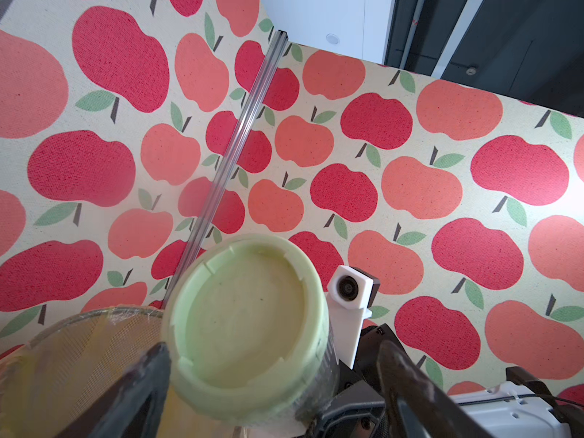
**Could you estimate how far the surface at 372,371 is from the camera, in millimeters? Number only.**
245

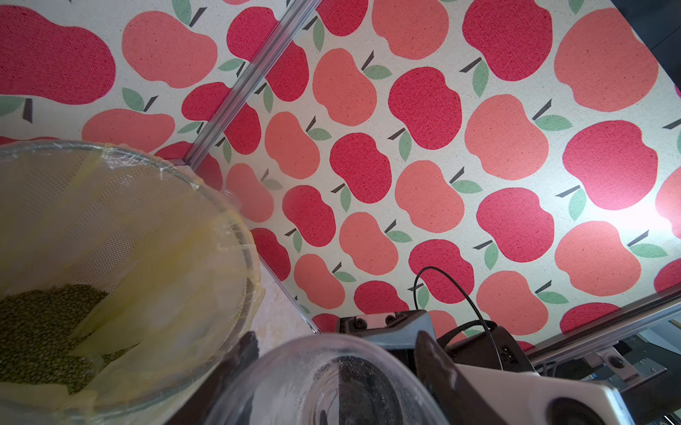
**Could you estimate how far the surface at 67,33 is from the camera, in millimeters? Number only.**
339

